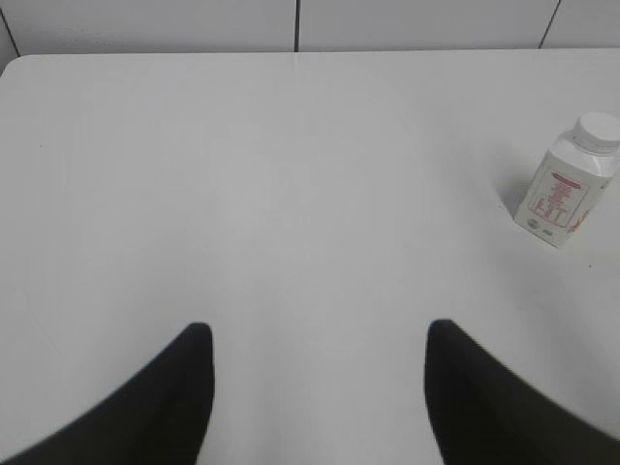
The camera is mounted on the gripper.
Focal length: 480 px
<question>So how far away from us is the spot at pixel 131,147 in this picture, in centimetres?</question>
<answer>Around 53.6 cm.</answer>
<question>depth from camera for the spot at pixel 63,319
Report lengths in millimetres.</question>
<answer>The camera is 385 mm from the spot at pixel 63,319.</answer>
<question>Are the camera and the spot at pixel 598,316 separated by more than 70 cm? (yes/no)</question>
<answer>no</answer>
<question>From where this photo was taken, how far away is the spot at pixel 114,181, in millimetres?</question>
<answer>Estimated at 497 mm.</answer>
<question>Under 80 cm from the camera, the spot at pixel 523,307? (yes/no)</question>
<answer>yes</answer>
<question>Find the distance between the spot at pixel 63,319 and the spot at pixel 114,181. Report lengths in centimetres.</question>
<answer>approx 16.3 cm</answer>
